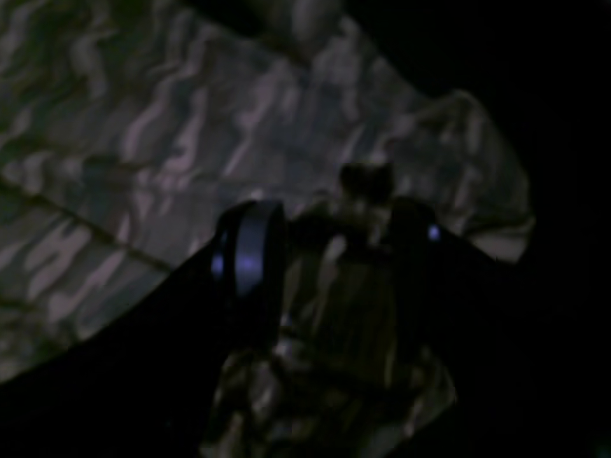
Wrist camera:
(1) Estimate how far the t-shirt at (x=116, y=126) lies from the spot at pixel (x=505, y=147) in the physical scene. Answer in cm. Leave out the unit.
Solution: 31
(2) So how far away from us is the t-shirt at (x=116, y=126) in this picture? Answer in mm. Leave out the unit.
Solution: 265
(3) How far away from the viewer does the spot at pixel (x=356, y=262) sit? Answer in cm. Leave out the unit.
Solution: 27
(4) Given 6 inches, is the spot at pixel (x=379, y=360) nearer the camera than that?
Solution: No.
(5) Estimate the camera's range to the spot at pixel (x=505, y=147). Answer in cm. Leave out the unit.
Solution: 28
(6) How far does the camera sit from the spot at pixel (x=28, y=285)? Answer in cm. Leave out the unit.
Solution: 24
